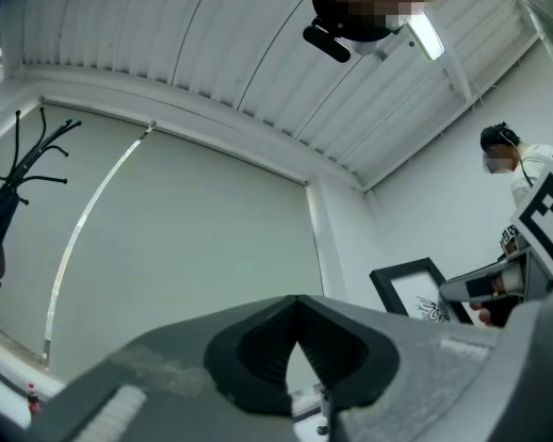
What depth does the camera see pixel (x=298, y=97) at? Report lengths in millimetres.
Its depth is about 1267 mm.

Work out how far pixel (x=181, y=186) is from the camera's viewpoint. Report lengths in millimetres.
The camera is 1053 mm from pixel (x=181, y=186).

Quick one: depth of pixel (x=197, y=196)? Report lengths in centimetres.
Maybe 108.4 cm.

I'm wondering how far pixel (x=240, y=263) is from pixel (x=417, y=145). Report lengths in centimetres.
Somewhere around 214.9 cm.

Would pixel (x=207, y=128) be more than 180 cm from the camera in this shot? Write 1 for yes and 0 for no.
0

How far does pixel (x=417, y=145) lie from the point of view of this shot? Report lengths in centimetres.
I'd estimate 131.1 cm.

